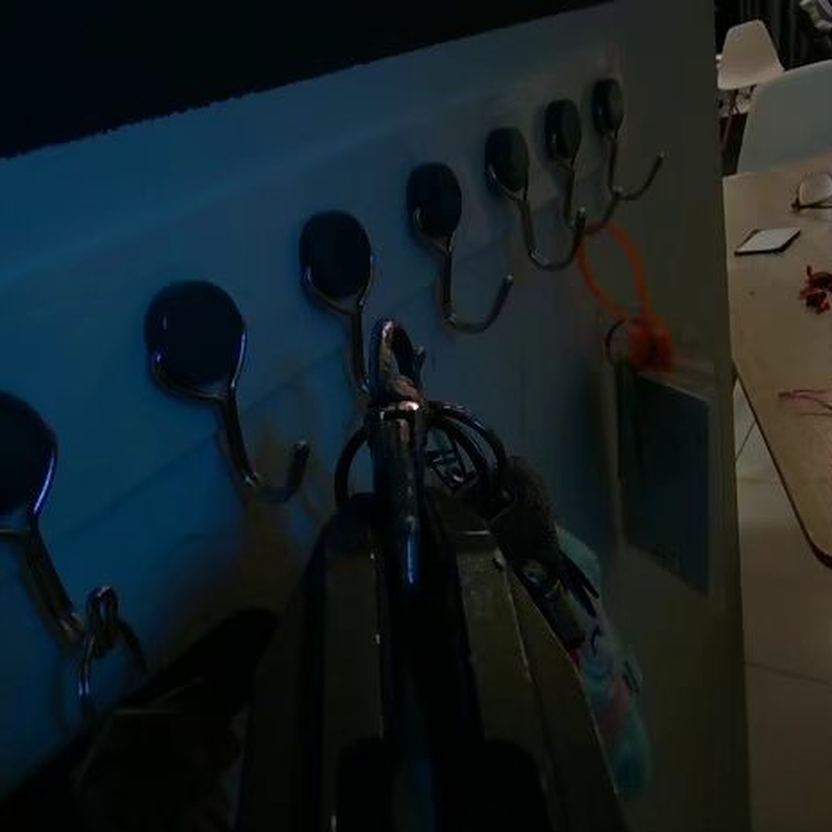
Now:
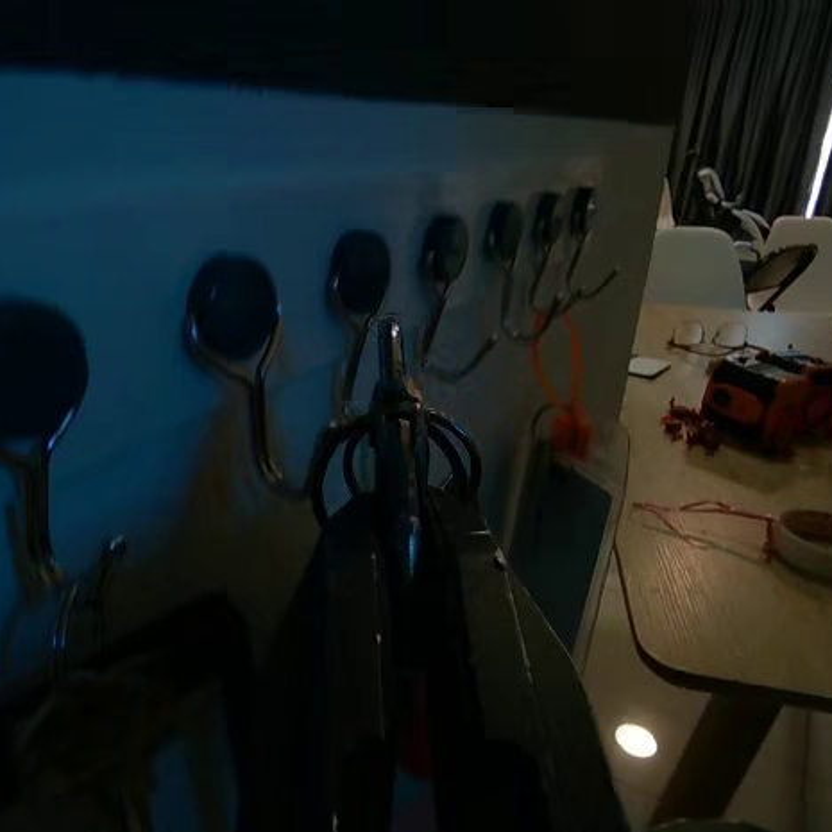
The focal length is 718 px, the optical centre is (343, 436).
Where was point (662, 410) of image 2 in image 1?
[799, 283]
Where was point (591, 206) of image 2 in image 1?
[614, 97]
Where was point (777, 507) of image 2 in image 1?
out of view
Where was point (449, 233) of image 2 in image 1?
[433, 184]
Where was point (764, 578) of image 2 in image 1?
out of view
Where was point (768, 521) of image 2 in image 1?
out of view
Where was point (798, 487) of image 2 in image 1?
out of view
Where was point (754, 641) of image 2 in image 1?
out of view
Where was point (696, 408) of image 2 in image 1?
out of view
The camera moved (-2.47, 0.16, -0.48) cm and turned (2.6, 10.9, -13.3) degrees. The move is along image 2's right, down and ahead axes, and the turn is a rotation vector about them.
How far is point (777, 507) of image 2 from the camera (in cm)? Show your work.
Match in image 1: out of view, so can't triangulate
Estimated depth ≈ 71.4 cm
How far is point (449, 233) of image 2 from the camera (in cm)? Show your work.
Match in image 1: (433, 184)
Lens distortion: small
Corrected for the turn = (433, 184) rotated by (-2.6, -10.9, 13.3) degrees = (347, 234)
Disparity in x = 347 - 449 = -102 px
Pixels from centre = 347 - 343 = 4 px
Depth = (focal length · move right - pixels from centre · move ahead) / disparity = (718 · (-2.47) - 4 · (-0.48)) / (-102) = (-1773.46 - (-1.92)) / (-102) = -1771.54 / (-102) = 17.4 cm
